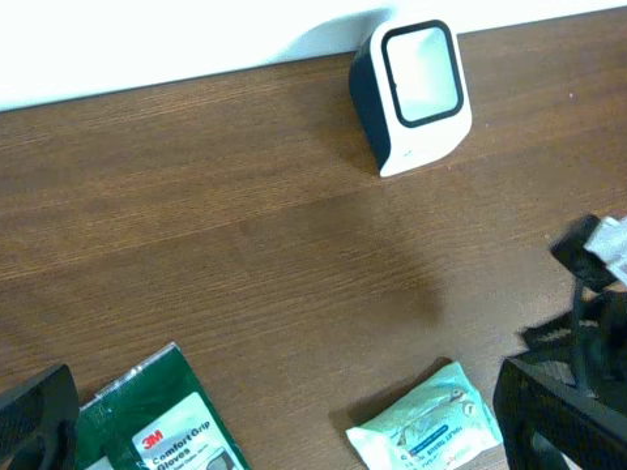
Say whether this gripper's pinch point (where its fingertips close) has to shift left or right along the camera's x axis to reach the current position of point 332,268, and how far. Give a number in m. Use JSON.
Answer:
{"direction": "right", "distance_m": 0.024}

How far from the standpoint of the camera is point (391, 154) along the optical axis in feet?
1.280

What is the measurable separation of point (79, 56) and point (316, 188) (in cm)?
23.2

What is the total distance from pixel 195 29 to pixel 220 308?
23.7 cm

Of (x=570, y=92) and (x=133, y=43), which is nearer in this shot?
(x=133, y=43)

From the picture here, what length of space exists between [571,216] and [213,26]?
1.386 feet

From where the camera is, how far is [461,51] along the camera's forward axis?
19.44 inches

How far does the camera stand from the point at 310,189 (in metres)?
0.413

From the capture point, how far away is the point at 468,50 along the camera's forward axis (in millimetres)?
497

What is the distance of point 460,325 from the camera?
42.3 cm

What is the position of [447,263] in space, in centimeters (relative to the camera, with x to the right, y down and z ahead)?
(13.4, 2.8, 43.4)

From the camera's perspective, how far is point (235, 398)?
14.05 inches

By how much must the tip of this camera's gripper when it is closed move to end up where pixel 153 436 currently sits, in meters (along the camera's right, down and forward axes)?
(-0.119, 0.125, 0.229)

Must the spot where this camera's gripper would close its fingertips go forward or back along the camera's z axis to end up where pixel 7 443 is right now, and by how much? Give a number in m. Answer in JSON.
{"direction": "back", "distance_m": 0.025}

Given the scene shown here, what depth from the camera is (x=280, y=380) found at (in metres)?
0.370

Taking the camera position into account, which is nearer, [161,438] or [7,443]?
[7,443]

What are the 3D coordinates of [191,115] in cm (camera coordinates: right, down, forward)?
(-11.7, -11.4, 39.8)

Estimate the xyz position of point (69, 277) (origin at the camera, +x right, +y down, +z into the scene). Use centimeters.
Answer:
(-20.5, 3.6, 34.3)

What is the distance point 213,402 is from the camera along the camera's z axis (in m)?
0.351

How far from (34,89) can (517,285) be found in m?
0.493

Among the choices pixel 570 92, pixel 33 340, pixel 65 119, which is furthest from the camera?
pixel 570 92

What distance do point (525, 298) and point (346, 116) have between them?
26.3 cm

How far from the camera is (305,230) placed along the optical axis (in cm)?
40.3

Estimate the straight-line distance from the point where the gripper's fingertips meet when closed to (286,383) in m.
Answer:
0.292

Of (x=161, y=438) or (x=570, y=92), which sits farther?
(x=570, y=92)

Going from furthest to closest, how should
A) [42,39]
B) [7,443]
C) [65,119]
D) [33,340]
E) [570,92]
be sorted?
[570,92]
[65,119]
[33,340]
[42,39]
[7,443]

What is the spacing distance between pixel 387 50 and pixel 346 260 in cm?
18.9
